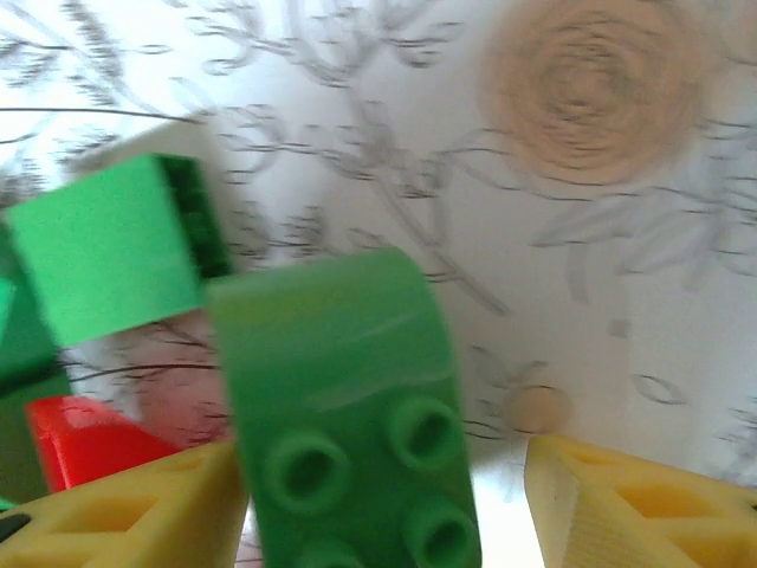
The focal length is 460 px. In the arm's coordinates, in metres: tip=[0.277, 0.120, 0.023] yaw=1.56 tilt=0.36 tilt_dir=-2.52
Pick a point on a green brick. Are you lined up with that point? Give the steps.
Green brick: pixel (343, 391)
Going straight down, the gripper lands at: (387, 459)
Gap right in the image: about -0.001 m
Gap up in the image: about 0.024 m
Image right, in the arm's axes = (cos(yaw), sin(yaw)) = (cos(1.56), sin(1.56)) = (0.011, 1.000)
Image up, in the arm's axes = (-sin(yaw), cos(yaw)) = (-1.000, 0.011)
Move = gap right * image right + gap up * image up = -0.001 * (0.011, 1.000) + 0.024 * (-1.000, 0.011) = (-0.024, -0.001) m
Goal = tip + move = (0.277, 0.120) + (-0.024, -0.001) = (0.253, 0.119) m
Length of the move = sqrt((-0.024)^2 + (-0.001)^2) = 0.024 m
Lined up (within 0.02 m)? 0.024 >= 0.02, so no
